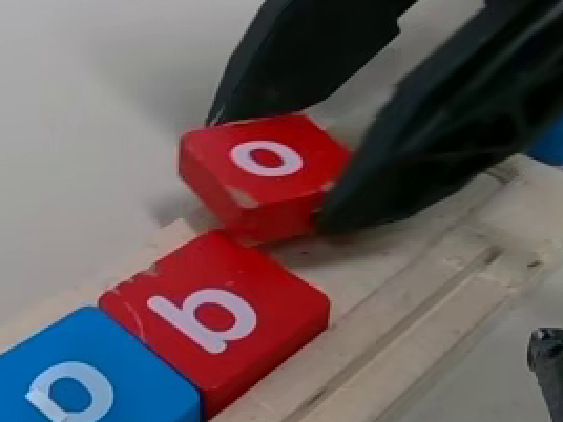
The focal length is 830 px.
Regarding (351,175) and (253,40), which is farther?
(253,40)

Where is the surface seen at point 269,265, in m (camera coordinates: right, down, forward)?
(-0.002, 0.010, 0.156)

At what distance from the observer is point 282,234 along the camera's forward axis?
162mm

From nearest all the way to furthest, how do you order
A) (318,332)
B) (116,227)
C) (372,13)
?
(318,332)
(116,227)
(372,13)

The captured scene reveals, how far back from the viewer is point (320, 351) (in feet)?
0.476

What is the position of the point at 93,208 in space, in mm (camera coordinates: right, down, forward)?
(-41, -1, 181)

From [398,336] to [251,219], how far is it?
0.035 m

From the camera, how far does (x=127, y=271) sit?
162mm

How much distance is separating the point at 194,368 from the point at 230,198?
0.124 ft

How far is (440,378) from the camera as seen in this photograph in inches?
5.77

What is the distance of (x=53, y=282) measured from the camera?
0.162 meters

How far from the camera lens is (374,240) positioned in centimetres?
17.0

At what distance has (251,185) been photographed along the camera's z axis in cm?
16.2

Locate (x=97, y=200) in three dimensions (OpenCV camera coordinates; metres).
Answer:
(-0.041, -0.003, 0.184)

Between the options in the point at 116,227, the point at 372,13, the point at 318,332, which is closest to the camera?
the point at 318,332

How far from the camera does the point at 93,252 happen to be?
0.169 m

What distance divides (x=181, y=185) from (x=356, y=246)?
45 mm

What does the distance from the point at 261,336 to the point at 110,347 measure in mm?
26

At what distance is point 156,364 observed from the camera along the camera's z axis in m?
0.135

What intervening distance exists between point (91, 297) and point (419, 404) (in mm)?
64

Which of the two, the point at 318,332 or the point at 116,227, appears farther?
the point at 116,227

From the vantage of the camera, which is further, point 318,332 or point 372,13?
point 372,13

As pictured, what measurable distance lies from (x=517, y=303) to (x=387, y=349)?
31mm
